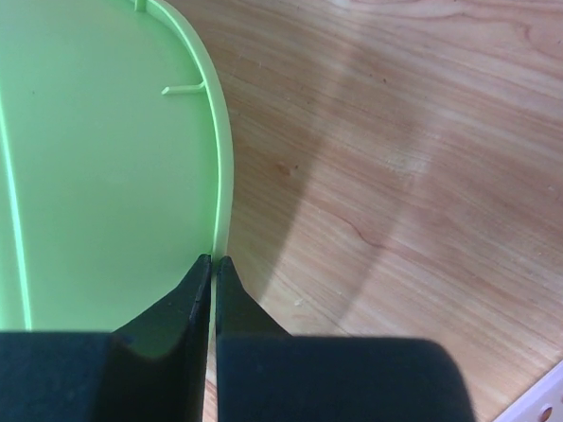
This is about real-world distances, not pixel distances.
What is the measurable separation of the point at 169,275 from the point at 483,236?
141 mm

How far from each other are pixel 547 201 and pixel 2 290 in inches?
8.25

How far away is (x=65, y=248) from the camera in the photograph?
4.96 inches

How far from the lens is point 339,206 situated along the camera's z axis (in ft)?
0.735

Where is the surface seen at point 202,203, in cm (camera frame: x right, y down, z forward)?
(-2.8, -0.2, 14.2)

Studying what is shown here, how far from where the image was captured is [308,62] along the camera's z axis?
209 millimetres

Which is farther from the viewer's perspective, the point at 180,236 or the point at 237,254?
the point at 237,254

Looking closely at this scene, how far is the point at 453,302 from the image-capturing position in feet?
0.690

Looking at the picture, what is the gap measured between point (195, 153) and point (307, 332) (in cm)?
16.0

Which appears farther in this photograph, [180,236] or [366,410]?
[180,236]

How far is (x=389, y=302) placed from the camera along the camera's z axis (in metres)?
0.227

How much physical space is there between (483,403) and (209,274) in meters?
0.176

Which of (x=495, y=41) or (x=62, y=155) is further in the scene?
(x=495, y=41)

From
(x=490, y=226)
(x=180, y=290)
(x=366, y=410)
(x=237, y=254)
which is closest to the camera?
(x=366, y=410)

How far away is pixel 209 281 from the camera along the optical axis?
115 millimetres

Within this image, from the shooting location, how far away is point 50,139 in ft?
0.398

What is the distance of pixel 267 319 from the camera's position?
0.085 metres

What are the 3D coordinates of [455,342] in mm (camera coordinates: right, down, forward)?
(87, 66, 216)

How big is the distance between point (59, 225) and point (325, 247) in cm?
14.8

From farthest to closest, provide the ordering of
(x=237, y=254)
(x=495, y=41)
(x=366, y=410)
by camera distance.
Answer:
(x=237, y=254) → (x=495, y=41) → (x=366, y=410)

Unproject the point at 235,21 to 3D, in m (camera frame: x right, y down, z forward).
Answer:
(-0.026, -0.104, 0.220)

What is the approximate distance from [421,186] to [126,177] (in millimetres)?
137

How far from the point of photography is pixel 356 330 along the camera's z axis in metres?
0.242
